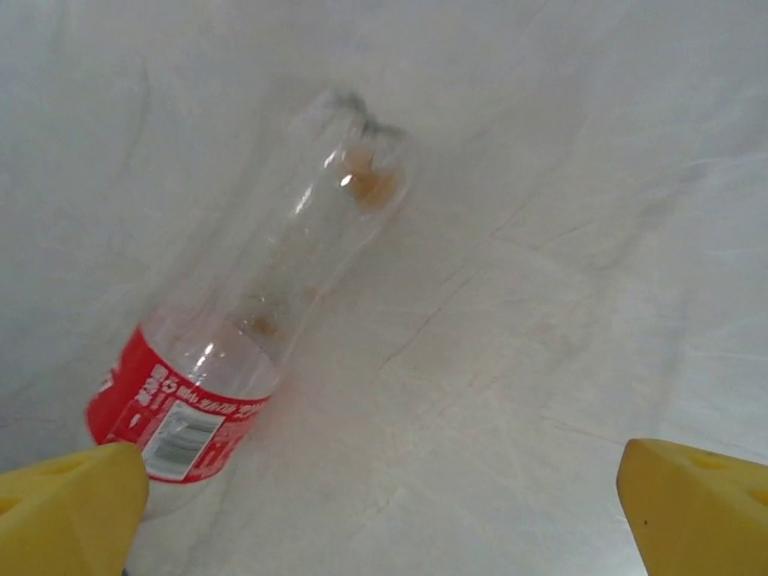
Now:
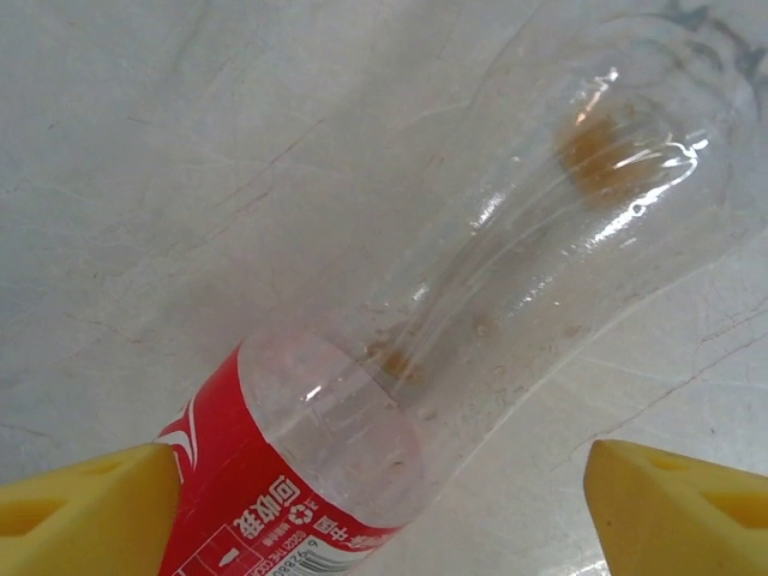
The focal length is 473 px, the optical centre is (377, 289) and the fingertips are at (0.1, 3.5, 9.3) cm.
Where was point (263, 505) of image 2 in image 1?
[149, 384]
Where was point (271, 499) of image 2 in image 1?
[153, 379]
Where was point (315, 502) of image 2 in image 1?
[175, 377]
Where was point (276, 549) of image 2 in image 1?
[159, 410]
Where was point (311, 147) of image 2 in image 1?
[211, 199]
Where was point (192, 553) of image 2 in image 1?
[116, 421]
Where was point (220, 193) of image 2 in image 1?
[155, 237]
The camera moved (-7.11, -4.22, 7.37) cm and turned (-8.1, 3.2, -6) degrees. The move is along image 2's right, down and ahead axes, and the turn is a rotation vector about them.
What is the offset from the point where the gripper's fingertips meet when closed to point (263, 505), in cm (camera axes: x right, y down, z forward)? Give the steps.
Match in image 1: (149, 384)
Lens distortion: small
Corrected for the turn = (149, 384) rotated by (8.1, -3.2, 6) degrees = (114, 292)
Shift in y = 292 - 505 = -213 px
Pixels from centre = 292 - 289 = 3 px
Depth = (focal length * move down - pixels from centre * move ahead) / shift = (473 * (-4.22) - 3 * 7.37) / (-213) = (-1996.06 - 22.11) / (-213) = -2018.17 / (-213) = 9.5 cm
Right of the camera = (x - centre x) * depth / focal length = (263 - 377) * 9.5 / 473 = -2.3 cm
Down from the camera = (y - centre y) * depth / focal length = (505 - 289) * 9.5 / 473 = 4.3 cm
From the fingertips = (right, down, depth) - fingertips = (-2.3, 4.3, 9.5) - (0.1, 3.5, 9.3) = (-2.4, 0.8, 0.2) cm
Between the fingers? maybe
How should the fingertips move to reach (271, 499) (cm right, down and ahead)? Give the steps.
Match in image 1: (153, 379)
Lens distortion: small
Corrected for the turn = (153, 379) rotated by (8.1, -3.2, 6) degrees = (118, 287)
Shift in y = 287 - 499 = -212 px
Pixels from centre = 287 - 289 = -2 px
Depth = (focal length * move down - pixels from centre * move ahead) / shift = (473 * (-4.22) - (-2) * 7.37) / (-212) = (-1996.06 - (-14.74)) / (-212) = -1981.32 / (-212) = 9.3 cm
Right of the camera = (x - centre x) * depth / focal length = (271 - 377) * 9.3 / 473 = -2.1 cm
Down from the camera = (y - centre y) * depth / focal length = (499 - 289) * 9.3 / 473 = 4.1 cm
From the fingertips = (right, down, depth) - fingertips = (-2.1, 4.1, 9.3) - (0.1, 3.5, 9.3) = (-2.2, 0.6, 0.0) cm
Between the fingers? maybe
